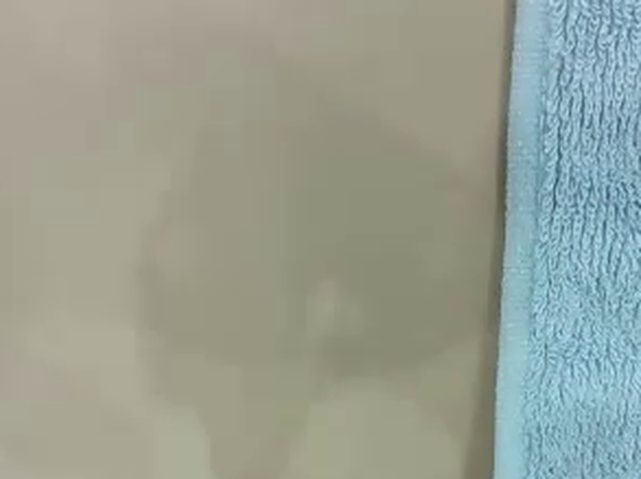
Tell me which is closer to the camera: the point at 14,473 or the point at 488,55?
the point at 488,55

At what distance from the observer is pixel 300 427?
0.147 metres

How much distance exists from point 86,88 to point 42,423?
0.219 feet

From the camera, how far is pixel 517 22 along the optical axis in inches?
4.97

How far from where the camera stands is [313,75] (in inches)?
5.17

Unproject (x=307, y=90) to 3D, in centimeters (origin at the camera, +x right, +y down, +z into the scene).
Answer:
(-0.3, -2.5, 13.2)

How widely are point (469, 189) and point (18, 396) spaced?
97 millimetres

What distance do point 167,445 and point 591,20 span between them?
0.111 meters

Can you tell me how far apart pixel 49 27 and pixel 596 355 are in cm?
11.6

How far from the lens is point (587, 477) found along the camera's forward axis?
145 millimetres

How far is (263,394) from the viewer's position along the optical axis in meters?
0.146

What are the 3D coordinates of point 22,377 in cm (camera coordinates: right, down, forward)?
(-6.0, 2.6, 15.0)

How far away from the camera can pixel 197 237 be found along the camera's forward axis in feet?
0.458

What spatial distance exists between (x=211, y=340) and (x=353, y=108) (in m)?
0.049

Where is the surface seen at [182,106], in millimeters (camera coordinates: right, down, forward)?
(-24, -23, 134)

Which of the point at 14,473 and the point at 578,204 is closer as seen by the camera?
the point at 578,204

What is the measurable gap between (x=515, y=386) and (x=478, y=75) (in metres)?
0.057

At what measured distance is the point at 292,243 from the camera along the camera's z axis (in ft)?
0.455

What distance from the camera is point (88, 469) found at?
153 millimetres

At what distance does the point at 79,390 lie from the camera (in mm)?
149
